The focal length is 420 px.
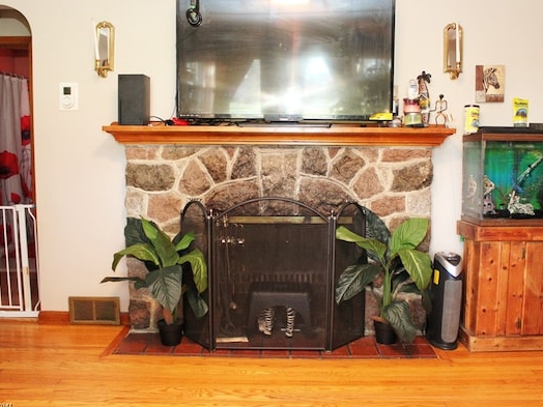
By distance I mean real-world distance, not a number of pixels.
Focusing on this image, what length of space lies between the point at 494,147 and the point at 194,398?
6.71 ft

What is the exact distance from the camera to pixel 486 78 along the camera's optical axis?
2475mm

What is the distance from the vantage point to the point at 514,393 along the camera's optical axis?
1.88 meters

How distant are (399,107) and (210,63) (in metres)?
1.16

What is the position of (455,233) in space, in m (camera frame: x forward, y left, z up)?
(2.56, -1.15, -0.19)

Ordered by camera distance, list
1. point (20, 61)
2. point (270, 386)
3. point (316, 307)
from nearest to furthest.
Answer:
point (270, 386), point (316, 307), point (20, 61)

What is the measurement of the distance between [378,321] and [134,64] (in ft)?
7.00

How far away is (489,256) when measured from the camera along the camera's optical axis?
2245 mm

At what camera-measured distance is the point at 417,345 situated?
2.37 meters

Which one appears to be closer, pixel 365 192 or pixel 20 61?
pixel 365 192

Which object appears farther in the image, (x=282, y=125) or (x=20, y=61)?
(x=20, y=61)

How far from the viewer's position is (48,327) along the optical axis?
2.67 meters

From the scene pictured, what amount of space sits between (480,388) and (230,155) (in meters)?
1.76

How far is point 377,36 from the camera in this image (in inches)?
93.7

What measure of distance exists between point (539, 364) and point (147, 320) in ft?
7.22

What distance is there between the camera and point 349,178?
244 centimetres

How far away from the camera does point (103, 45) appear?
2543mm

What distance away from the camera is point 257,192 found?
8.12 ft

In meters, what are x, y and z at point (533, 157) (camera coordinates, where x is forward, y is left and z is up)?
(2.34, -1.51, 0.26)

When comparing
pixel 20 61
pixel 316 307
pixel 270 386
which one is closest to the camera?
pixel 270 386

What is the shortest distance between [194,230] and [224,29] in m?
1.18

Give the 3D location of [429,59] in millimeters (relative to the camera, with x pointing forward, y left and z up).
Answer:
(2487, -965, 880)
